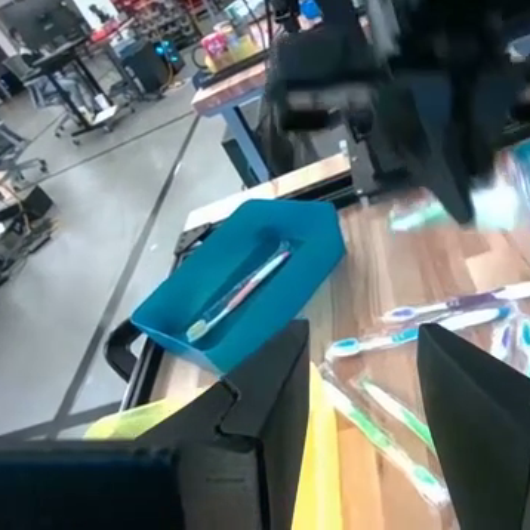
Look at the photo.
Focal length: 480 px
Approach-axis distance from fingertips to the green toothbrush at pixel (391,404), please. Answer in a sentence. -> In the gripper's forward direction, the gap from the tips to the green toothbrush at pixel (391,404) measures 29.0 centimetres.
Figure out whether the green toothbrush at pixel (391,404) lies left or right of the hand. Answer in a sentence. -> The side of the gripper that the green toothbrush at pixel (391,404) is on is the right.
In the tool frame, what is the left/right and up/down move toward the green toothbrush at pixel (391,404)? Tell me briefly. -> The gripper should go 5.0 centimetres right and 22.5 centimetres down.
